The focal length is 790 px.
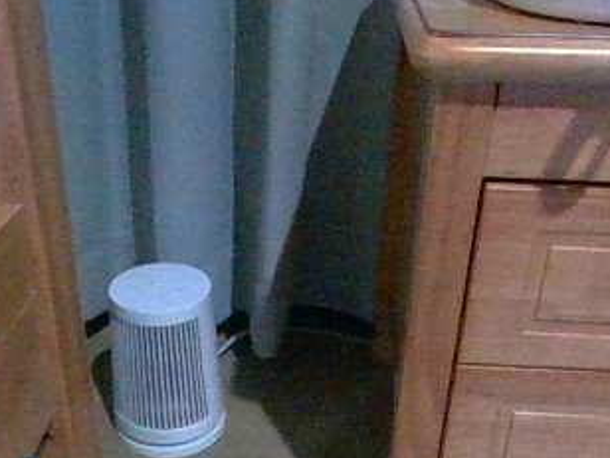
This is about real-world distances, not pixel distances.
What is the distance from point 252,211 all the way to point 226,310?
12.7 centimetres

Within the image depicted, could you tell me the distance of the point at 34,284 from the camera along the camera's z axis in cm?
50.7

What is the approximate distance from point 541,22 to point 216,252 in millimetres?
469

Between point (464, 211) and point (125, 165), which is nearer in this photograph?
point (464, 211)

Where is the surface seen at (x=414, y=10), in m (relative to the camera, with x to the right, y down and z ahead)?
(0.073, -0.143, 0.548)

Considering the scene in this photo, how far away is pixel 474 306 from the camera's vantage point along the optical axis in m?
0.57

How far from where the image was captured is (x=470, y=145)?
52.0 cm

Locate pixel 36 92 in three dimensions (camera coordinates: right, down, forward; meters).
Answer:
(-0.159, -0.080, 0.478)

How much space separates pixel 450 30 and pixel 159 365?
1.579 feet

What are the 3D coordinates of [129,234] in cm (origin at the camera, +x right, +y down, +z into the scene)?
(-20.1, 0.8, 91.0)

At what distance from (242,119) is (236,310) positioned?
0.22 meters

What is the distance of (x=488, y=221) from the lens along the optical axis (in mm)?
544

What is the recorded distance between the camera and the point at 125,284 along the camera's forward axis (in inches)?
33.49

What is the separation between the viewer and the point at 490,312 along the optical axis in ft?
1.88

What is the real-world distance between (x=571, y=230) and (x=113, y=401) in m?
0.55

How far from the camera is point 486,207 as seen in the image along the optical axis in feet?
1.77

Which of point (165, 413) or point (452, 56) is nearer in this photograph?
point (452, 56)

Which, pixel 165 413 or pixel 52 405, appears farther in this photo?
pixel 165 413

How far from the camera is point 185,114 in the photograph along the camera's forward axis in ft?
2.75

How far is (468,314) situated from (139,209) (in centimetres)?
45.0

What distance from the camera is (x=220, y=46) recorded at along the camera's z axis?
2.740 ft
